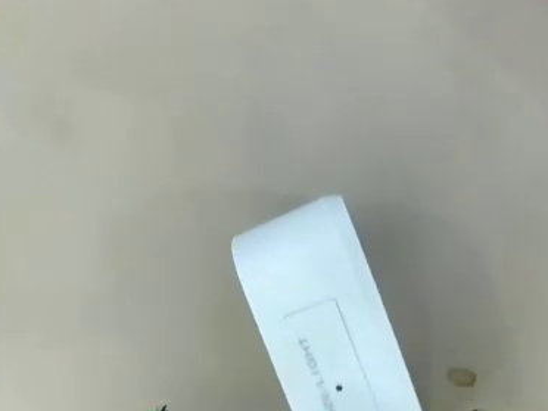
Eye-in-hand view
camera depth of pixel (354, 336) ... 18.8 cm
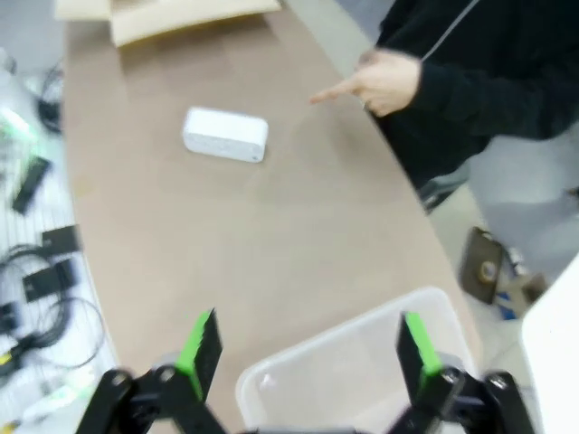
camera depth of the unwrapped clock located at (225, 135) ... 50.0 cm
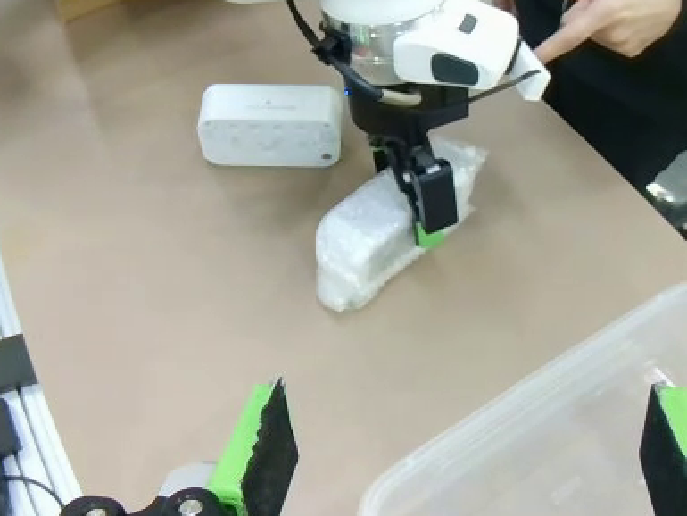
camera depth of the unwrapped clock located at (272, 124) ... 58.5 cm
